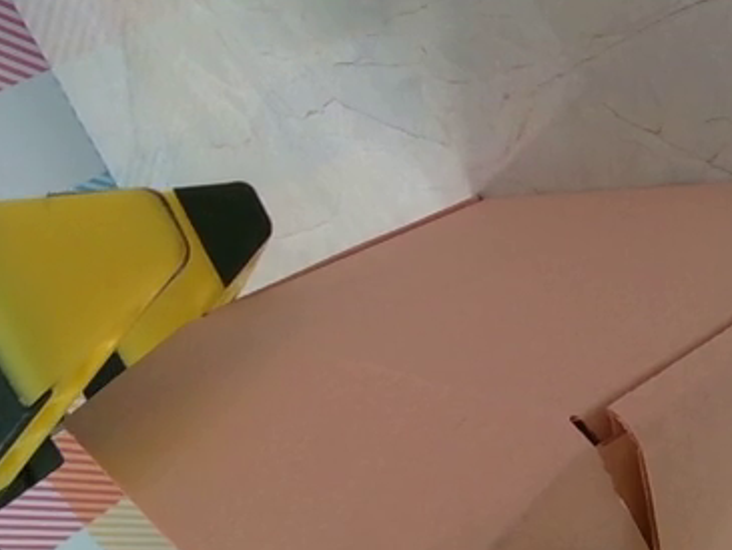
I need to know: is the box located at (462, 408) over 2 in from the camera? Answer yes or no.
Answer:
yes
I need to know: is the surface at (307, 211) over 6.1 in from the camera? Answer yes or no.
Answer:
yes
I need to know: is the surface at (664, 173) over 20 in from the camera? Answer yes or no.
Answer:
no
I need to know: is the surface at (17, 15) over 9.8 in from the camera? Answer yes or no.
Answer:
yes
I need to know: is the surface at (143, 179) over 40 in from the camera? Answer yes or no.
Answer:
no
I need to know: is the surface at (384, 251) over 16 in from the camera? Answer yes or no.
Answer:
no
